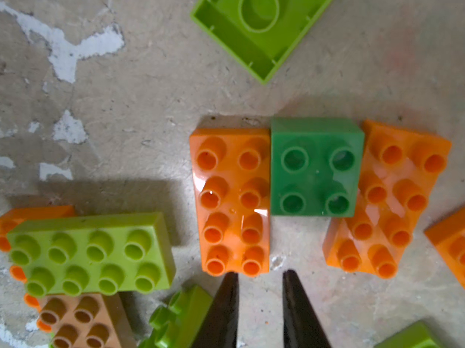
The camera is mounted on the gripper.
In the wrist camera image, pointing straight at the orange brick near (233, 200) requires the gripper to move up.
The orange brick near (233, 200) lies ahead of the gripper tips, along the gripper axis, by 0.8 in.
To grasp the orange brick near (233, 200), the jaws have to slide left.
